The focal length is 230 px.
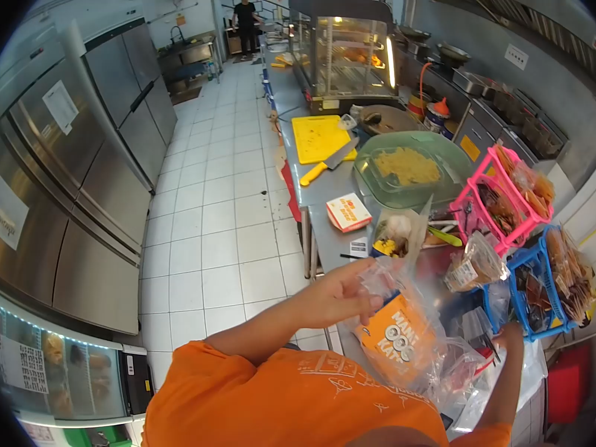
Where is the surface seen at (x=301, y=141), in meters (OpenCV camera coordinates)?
(0.013, -0.362, 0.968)

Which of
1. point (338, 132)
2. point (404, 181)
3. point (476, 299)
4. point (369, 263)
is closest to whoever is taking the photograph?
point (369, 263)

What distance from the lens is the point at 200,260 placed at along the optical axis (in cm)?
164.6

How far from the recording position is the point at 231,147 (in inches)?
91.85

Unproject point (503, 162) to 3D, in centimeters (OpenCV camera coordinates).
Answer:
(56.1, -16.8, 41.7)

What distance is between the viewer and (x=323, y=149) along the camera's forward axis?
2.987 ft

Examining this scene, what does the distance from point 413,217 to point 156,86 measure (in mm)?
2780

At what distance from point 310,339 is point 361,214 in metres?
0.98

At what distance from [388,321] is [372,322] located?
4.3 cm

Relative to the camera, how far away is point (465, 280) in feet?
1.72

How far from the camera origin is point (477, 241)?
47.8 centimetres

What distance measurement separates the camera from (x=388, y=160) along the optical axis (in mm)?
825

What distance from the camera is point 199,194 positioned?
6.572ft

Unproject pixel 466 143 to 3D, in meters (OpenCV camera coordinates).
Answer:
(1.533, -0.731, 1.571)

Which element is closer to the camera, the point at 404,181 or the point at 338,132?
the point at 404,181

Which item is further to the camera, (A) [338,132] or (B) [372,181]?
(A) [338,132]

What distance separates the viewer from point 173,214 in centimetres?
191.2

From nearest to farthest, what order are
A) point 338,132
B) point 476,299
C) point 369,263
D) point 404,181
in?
point 369,263, point 476,299, point 404,181, point 338,132

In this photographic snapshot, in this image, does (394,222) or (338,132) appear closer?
(394,222)

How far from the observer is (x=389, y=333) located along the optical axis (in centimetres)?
50.4

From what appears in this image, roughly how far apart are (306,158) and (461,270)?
0.70 m

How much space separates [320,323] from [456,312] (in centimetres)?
69.4

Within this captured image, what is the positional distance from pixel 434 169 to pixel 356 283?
0.77 meters
